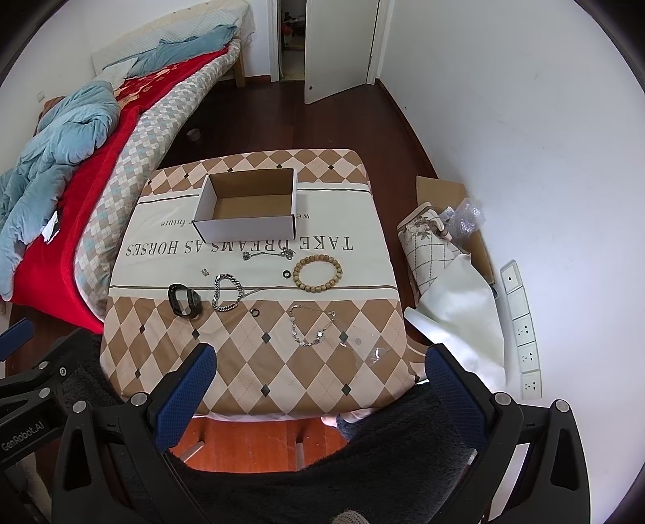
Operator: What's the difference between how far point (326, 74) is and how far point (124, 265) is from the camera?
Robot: 960mm.
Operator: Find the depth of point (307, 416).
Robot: 335mm.
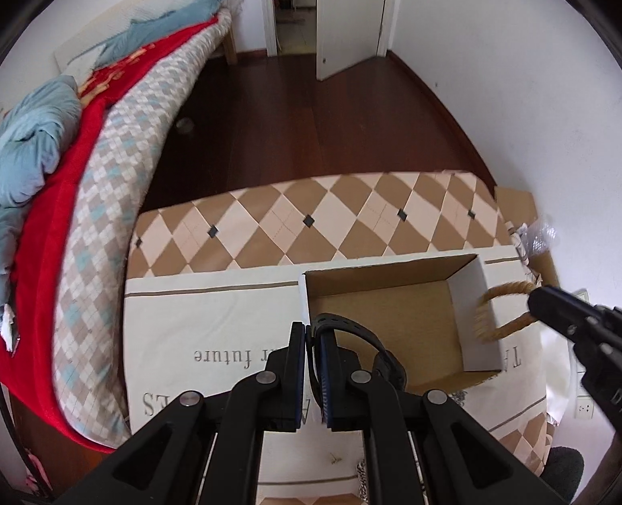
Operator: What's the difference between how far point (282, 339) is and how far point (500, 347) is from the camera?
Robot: 78mm.
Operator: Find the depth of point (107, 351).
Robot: 254mm.
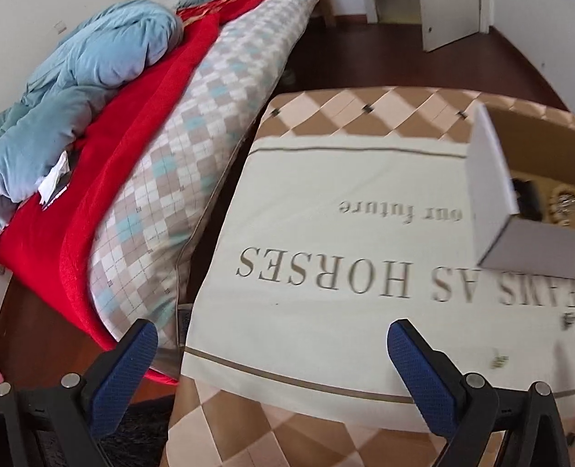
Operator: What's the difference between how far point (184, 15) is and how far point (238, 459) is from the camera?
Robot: 931mm.
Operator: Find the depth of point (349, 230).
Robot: 232mm.
